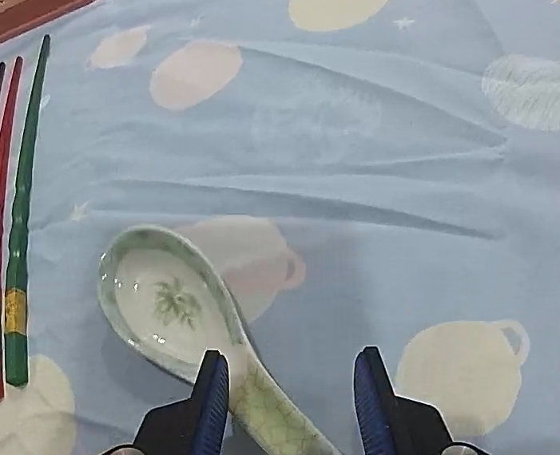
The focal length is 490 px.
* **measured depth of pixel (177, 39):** 25.0 cm
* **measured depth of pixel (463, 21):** 20.5 cm
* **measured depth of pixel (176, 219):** 18.1 cm
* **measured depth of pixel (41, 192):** 21.2 cm
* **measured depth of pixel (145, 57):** 24.8 cm
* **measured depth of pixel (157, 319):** 15.5 cm
